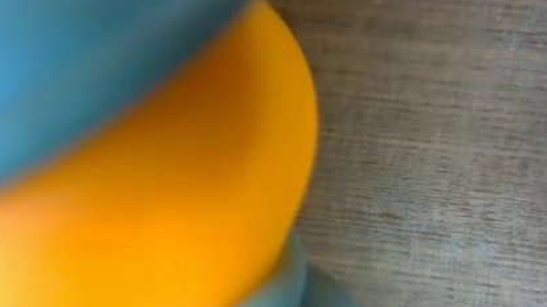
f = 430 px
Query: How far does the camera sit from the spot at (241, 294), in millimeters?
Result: about 73 millimeters
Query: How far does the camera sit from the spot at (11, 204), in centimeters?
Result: about 5.8 centimeters
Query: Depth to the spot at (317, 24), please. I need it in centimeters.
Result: about 7.7 centimeters
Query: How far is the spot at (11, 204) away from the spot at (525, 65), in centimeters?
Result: about 8.9 centimeters
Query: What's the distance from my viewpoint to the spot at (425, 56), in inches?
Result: about 3.1 inches
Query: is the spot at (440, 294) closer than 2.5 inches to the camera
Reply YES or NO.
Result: NO
